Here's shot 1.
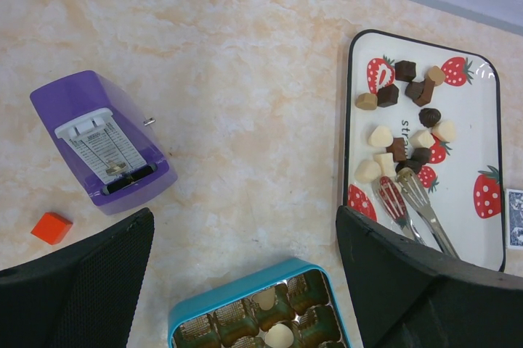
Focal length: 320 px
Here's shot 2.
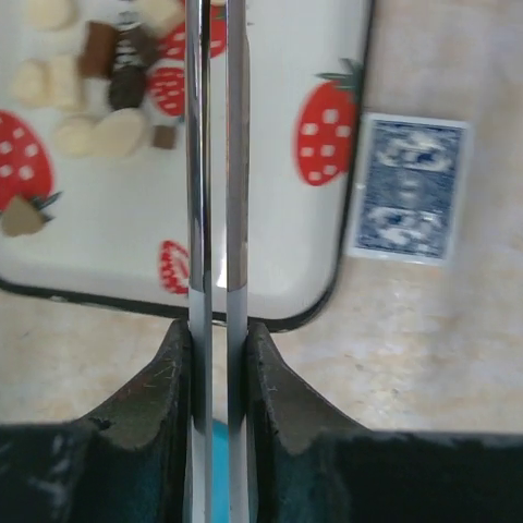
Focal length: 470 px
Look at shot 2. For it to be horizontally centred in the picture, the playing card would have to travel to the left.
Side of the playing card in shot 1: right.
